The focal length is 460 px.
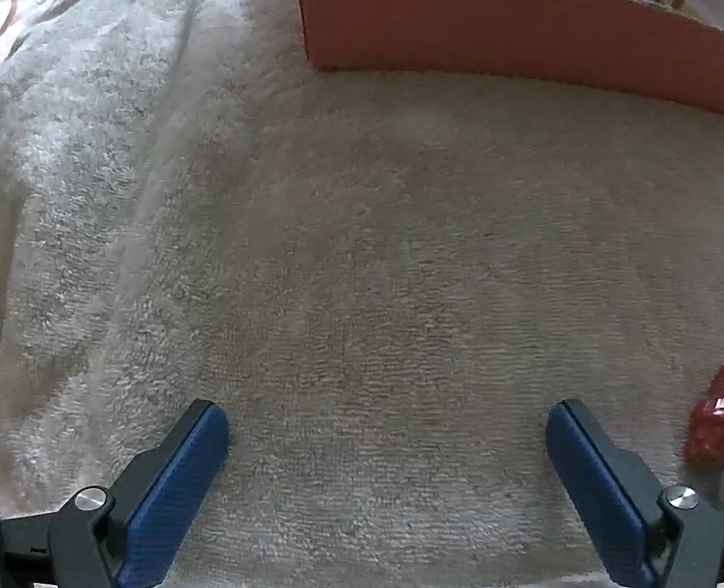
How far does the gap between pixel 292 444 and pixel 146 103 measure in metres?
0.137

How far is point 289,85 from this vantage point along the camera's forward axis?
16.1 cm

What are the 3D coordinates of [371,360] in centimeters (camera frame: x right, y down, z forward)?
(0.2, 1.8, 12.3)

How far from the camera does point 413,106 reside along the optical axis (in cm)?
15.7

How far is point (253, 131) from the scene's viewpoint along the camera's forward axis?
0.152 m

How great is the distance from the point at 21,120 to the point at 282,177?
121 mm

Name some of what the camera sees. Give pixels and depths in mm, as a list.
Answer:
- cream towel (352, 242): 136 mm
- red cardboard box (537, 28): 137 mm

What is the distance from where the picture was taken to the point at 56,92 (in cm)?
14.8

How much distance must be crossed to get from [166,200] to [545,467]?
14.0 cm

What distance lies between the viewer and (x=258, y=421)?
116mm

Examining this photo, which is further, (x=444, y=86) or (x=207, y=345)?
(x=444, y=86)

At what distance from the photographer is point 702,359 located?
0.118 meters

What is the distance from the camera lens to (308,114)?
15.5 centimetres

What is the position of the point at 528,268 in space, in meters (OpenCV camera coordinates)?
(0.050, -0.007, 0.132)

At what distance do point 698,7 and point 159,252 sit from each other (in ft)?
1.135

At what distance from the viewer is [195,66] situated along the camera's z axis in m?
0.163

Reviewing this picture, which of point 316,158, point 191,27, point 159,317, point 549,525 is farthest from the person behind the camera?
point 191,27

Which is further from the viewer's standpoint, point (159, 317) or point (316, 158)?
point (316, 158)
